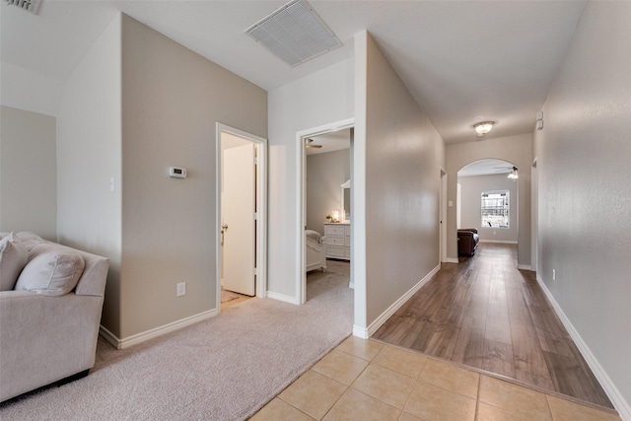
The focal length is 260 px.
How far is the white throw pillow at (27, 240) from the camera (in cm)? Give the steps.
Edge pixels: (14, 234), (44, 241)
Actual size ≈ 27.3 cm
Size in pixels = sqrt((44 - 14)^2 + (241 - 234)^2) = 31 px
Distance from the camera = focal length * actual size / size in pixels = 260 * 27.3 / 31 = 229.0 cm
